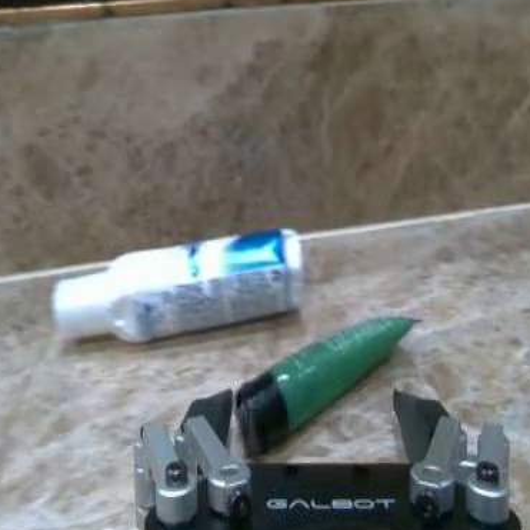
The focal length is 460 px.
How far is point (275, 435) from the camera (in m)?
0.214
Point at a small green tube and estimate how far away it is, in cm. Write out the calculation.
Pixel: (305, 383)
Opposite edges: (242, 428), (389, 317)
Size in pixels = √((389 − 242)² + (428 − 317)²) = 184 px
True size ≈ 9.5 cm
Depth = focal length × true size ÷ size in pixels = 460 × 9.5 ÷ 184 = 23.8 cm
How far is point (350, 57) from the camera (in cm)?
30.7
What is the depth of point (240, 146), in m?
0.317
